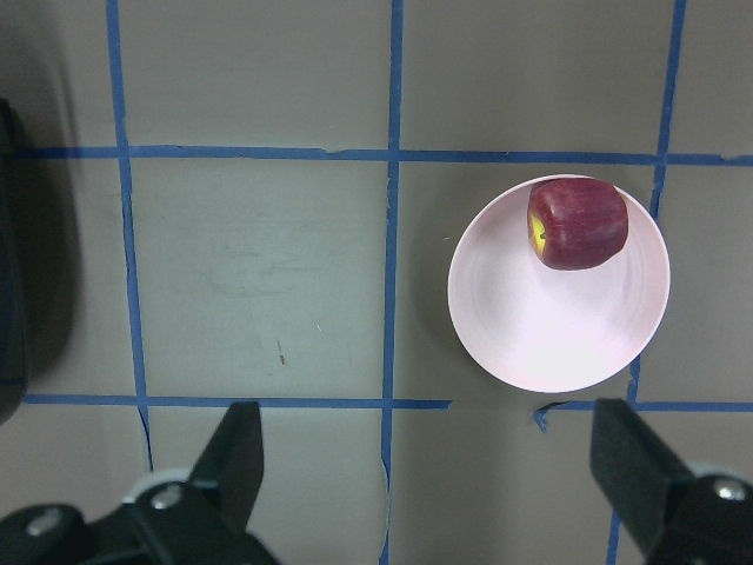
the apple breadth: 3.1 in
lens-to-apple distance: 16.6 in
